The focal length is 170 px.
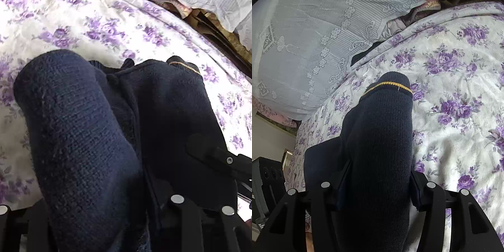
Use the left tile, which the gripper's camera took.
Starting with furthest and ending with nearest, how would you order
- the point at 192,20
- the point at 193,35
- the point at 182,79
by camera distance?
the point at 192,20 → the point at 193,35 → the point at 182,79

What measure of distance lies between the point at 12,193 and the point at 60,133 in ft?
0.261

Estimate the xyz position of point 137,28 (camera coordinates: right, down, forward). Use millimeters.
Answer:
(23, -169, 265)

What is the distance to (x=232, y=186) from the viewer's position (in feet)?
0.367

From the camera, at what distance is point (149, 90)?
5.63 inches

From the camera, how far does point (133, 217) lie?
0.080 meters

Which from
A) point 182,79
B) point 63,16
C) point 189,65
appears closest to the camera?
point 182,79

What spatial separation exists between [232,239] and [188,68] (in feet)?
0.536

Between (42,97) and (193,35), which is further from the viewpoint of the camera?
(193,35)

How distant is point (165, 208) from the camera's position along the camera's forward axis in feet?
0.244

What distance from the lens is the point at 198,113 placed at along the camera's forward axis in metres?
0.144

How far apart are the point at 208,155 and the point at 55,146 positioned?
11.0 centimetres

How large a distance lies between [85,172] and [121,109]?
75 mm

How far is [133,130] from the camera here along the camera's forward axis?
0.124 metres

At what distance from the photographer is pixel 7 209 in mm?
62

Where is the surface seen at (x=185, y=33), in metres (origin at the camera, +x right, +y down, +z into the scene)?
(0.135, -0.203, 0.323)

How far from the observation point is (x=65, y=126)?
6.3cm

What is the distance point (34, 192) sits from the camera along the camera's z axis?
10.6cm

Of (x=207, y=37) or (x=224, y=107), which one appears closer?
(x=224, y=107)

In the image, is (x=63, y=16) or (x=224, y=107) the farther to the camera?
(x=224, y=107)

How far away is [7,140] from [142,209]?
4.33 inches

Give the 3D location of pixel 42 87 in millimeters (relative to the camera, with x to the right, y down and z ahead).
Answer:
(-33, -16, 61)

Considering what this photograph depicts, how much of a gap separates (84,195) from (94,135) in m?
0.025
